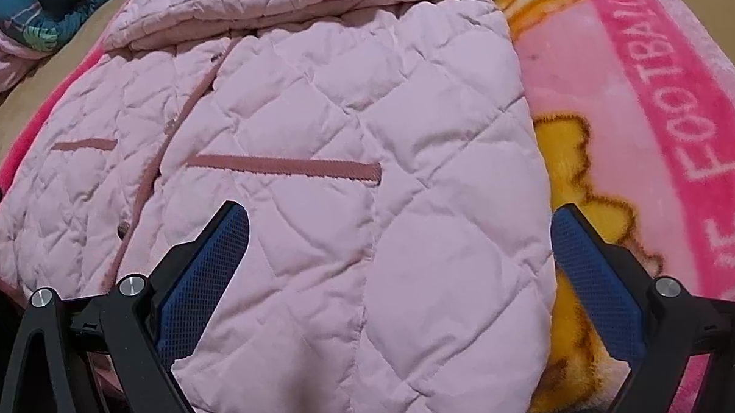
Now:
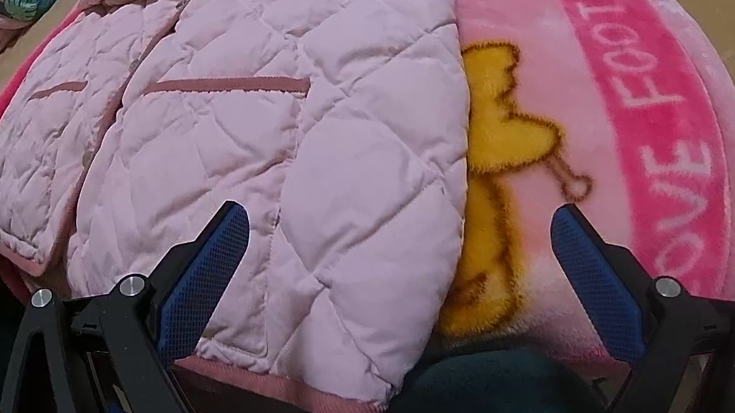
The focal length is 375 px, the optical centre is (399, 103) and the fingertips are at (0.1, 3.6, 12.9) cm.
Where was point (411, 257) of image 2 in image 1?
[512, 365]
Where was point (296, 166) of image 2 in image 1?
[376, 266]
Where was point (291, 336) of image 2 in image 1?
out of view
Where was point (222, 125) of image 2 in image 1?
[287, 217]
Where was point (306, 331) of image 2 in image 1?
out of view
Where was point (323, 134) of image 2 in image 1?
[404, 232]
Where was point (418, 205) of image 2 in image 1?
[514, 311]
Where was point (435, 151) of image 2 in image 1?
[528, 252]
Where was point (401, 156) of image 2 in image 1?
[494, 260]
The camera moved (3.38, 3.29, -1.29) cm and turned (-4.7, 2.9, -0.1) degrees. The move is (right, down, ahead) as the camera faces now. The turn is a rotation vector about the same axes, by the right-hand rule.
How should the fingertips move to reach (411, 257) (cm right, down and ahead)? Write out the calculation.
In image 1: (512, 365)
Lens distortion: too large to triangulate
Depth by eye ≈ 14.3 cm
Right of the camera ≈ 0.5 cm
Down from the camera ≈ 6.2 cm
Offset = (right, down, depth) - fingertips = (0.5, 6.2, 14.3) - (0.1, 3.6, 12.9) = (0.4, 2.6, 1.4) cm
Would closing now pinch that exact spot? no
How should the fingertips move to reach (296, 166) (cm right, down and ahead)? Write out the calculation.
In image 1: (376, 266)
Lens distortion: too large to triangulate
Depth by eye ≈ 18.1 cm
Right of the camera ≈ -5.2 cm
Down from the camera ≈ 3.1 cm
Offset = (right, down, depth) - fingertips = (-5.2, 3.1, 18.1) - (0.1, 3.6, 12.9) = (-5.3, -0.5, 5.2) cm
Would closing now pinch that exact spot? no
